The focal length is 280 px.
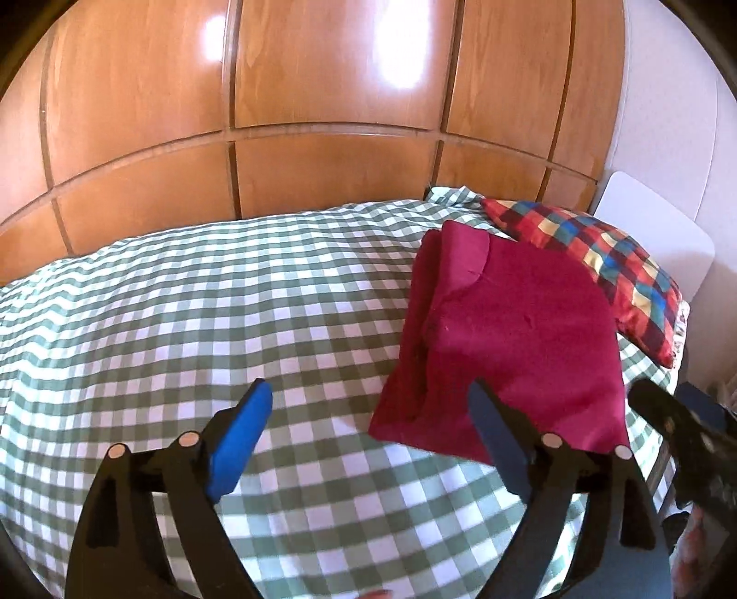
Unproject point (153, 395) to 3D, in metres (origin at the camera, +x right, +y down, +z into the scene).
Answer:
(-0.166, 0.068, 0.167)

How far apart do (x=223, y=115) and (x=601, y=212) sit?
1.146m

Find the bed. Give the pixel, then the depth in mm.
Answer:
(184, 322), 226 mm

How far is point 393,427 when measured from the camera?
0.159 metres

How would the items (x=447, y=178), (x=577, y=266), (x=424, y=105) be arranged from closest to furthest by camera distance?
(x=577, y=266), (x=424, y=105), (x=447, y=178)

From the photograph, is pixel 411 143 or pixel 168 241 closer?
pixel 168 241

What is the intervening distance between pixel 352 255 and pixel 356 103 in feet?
0.941

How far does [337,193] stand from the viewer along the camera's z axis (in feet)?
1.619

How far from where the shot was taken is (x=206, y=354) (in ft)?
0.676

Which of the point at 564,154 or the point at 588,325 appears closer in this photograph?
the point at 588,325

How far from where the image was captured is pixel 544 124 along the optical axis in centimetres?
49.8

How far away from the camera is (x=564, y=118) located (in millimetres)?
492

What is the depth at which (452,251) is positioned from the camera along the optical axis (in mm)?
243

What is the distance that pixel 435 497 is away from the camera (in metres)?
0.142

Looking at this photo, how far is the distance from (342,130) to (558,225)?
0.409 meters

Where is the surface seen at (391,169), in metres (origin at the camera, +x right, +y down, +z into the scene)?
(0.048, -0.266, 0.496)

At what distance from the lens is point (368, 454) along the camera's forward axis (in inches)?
6.38

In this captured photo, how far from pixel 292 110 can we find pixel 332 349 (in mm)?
388
